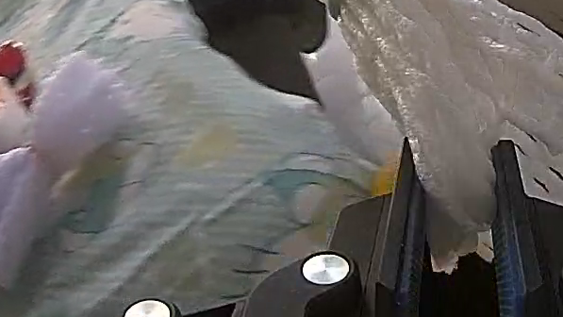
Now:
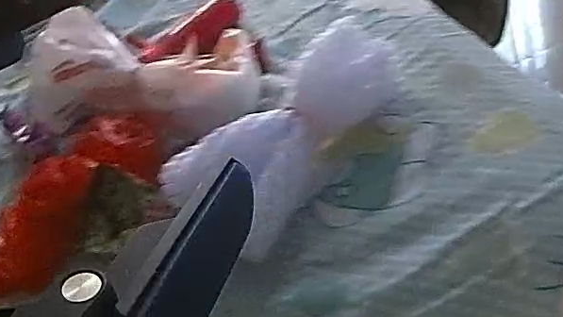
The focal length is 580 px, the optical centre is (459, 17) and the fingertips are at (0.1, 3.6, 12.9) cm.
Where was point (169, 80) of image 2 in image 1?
out of view
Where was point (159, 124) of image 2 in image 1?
out of view
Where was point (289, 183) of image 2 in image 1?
[23, 216]
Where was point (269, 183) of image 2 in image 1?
[9, 218]
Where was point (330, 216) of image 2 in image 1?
[68, 241]
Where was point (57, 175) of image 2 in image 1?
out of view
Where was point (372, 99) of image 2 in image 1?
[103, 127]
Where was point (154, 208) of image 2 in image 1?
out of view
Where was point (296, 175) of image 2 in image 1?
[28, 208]
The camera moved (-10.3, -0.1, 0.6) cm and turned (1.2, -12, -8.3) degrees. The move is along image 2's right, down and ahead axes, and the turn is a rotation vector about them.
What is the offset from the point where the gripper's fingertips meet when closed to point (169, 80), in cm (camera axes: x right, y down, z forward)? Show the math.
Same point in image 1: out of view, so can't triangulate
Depth ≈ 30.2 cm
Right of the camera ≈ -16.6 cm
Down from the camera ≈ 3.6 cm
Offset = (right, down, depth) - fingertips = (-16.6, 3.6, 30.2) - (0.1, 3.6, 12.9) = (-16.7, 0.0, 17.3) cm
Between the fingers? no
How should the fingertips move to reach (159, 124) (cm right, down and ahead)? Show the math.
Same point in image 1: out of view, so can't triangulate
Depth ≈ 30.4 cm
Right of the camera ≈ -17.6 cm
Down from the camera ≈ 6.3 cm
Offset = (right, down, depth) - fingertips = (-17.6, 6.3, 30.4) - (0.1, 3.6, 12.9) = (-17.7, 2.7, 17.5) cm
Between the fingers? no
